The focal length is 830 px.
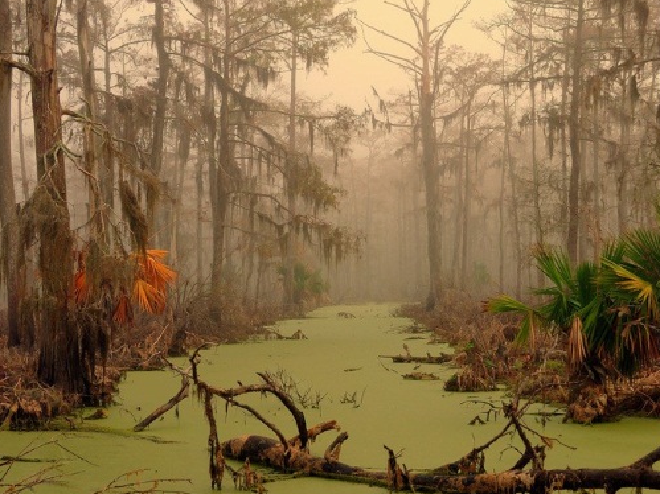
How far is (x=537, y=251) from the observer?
734cm

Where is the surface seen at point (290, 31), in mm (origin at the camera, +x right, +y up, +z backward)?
(-918, 5017, -19480)

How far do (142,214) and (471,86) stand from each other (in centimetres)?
2592

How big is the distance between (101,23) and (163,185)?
1636cm

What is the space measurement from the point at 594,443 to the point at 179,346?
8.46 meters

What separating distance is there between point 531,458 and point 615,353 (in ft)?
8.08

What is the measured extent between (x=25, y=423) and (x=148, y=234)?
187cm

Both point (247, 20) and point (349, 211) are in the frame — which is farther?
point (349, 211)

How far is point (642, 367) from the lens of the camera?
693 cm

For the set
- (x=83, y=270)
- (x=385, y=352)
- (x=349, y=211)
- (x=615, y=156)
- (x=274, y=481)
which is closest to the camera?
(x=274, y=481)

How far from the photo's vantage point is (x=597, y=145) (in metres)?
24.2

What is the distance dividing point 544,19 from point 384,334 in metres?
14.9

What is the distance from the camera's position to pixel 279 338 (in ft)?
53.1

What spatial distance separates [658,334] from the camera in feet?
21.5

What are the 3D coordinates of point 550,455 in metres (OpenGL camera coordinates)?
(1.45, -1.36, -5.40)

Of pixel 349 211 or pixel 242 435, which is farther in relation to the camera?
pixel 349 211

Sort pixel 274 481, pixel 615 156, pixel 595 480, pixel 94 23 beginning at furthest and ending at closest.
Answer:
pixel 94 23, pixel 615 156, pixel 274 481, pixel 595 480

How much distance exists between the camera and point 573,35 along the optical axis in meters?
24.1

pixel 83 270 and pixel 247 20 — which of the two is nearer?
pixel 83 270

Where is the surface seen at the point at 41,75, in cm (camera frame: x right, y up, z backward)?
(-248, 147, -727)

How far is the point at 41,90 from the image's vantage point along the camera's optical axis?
7.31 meters

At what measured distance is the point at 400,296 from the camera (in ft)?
152

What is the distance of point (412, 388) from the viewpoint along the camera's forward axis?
883 centimetres
